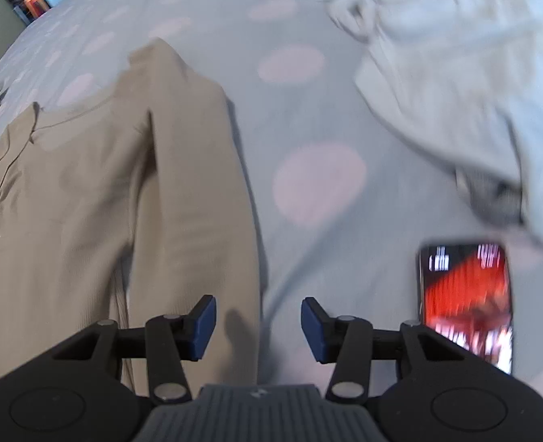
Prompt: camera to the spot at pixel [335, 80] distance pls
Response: 26.2 centimeters

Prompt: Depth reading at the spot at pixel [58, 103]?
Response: 36.8 centimeters

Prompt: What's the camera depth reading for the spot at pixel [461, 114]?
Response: 18.1 centimeters

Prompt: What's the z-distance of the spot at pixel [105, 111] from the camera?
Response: 32.0 centimeters

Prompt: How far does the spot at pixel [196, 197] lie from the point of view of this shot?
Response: 21.2 centimeters

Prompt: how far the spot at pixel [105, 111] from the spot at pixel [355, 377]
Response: 38.6 centimeters

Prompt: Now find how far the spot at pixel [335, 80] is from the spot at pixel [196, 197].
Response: 17.1 centimeters

